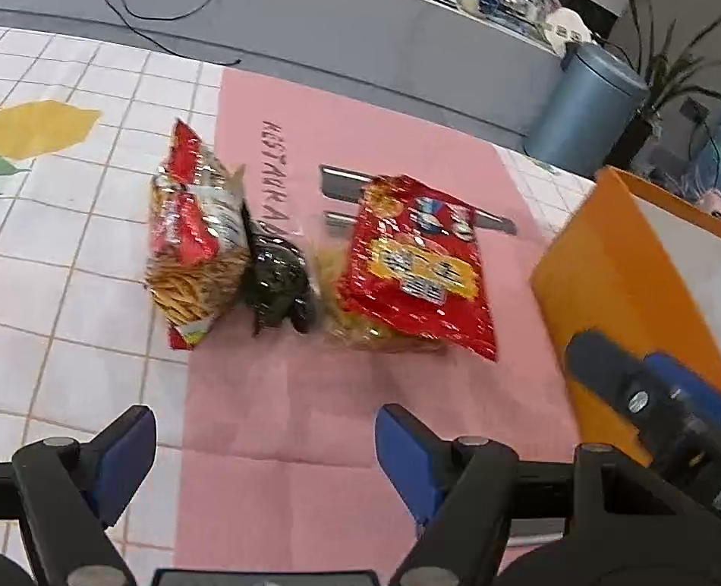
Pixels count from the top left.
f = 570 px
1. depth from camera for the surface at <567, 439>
13.1 in.
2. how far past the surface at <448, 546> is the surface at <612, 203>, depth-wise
11.4 in.
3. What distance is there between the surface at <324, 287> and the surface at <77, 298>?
5.4 in.
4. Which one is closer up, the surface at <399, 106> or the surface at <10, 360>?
The surface at <10, 360>.
